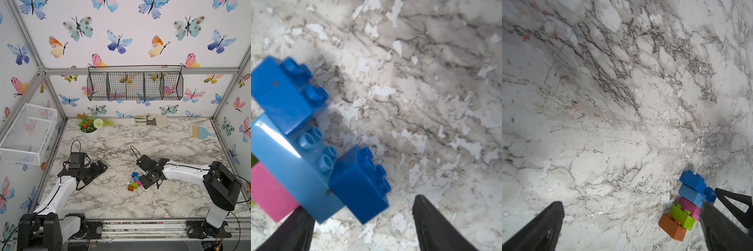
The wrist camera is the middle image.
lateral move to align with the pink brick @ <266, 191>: left: 0.051 metres
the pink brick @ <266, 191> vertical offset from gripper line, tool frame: up: 0.025 metres
